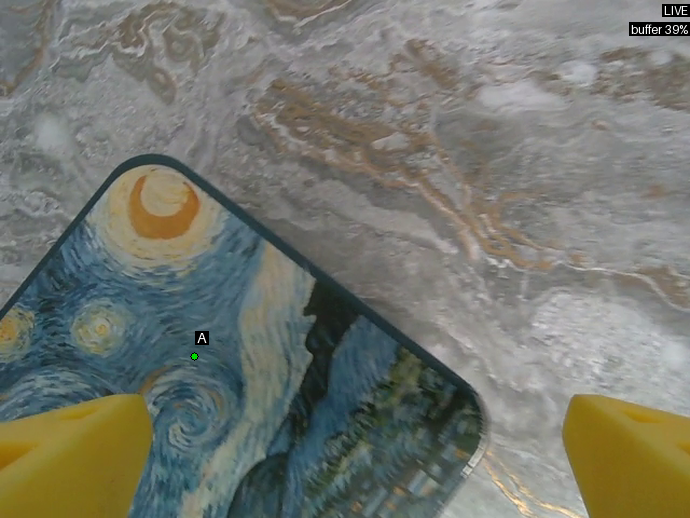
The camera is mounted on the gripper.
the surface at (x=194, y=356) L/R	left
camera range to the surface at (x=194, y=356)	11.5cm
